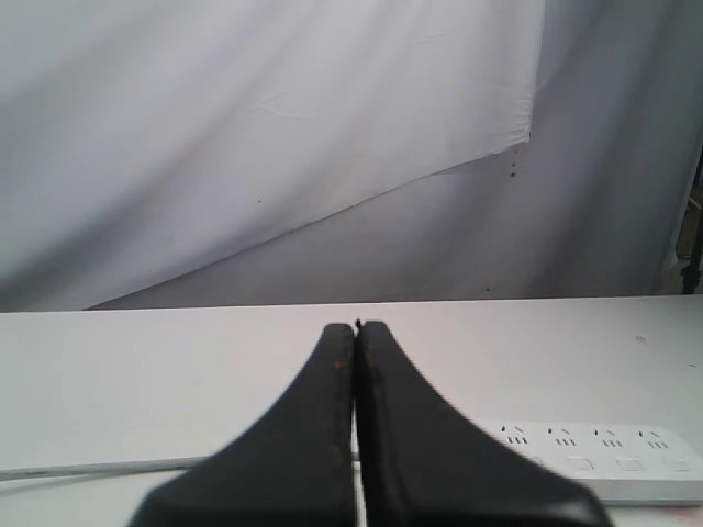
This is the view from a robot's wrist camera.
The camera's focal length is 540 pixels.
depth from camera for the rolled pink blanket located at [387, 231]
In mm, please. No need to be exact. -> no rolled pink blanket in view
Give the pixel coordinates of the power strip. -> [604, 456]
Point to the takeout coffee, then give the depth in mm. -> takeout coffee not visible
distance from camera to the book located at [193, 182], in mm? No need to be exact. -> book not found
